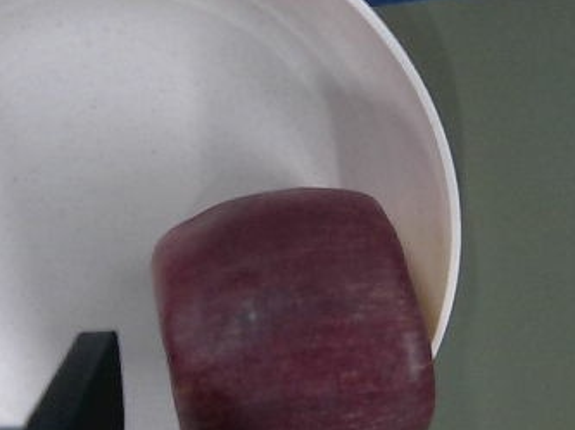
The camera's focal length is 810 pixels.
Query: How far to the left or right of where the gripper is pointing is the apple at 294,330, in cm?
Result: left by 1.4 centimetres
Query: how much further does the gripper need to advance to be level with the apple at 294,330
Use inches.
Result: 0.8 inches
